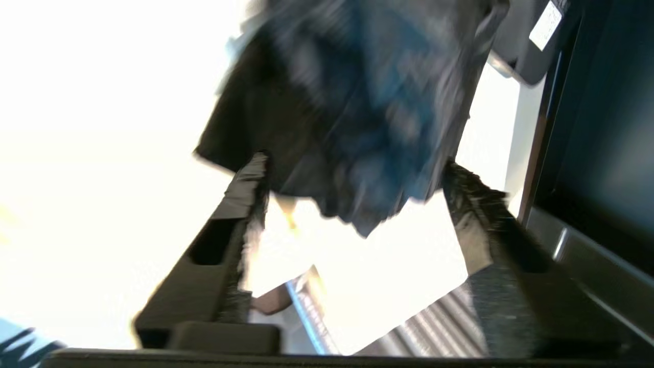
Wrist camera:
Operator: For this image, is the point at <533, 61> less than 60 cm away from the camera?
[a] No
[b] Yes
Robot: b
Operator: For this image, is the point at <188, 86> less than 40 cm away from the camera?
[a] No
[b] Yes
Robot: b
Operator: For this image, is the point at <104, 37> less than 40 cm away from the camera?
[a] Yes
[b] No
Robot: a
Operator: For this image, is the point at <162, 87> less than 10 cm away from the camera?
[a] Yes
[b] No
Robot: b
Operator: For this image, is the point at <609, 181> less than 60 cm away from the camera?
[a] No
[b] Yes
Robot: b
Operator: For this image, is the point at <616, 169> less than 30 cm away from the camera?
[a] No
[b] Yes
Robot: a
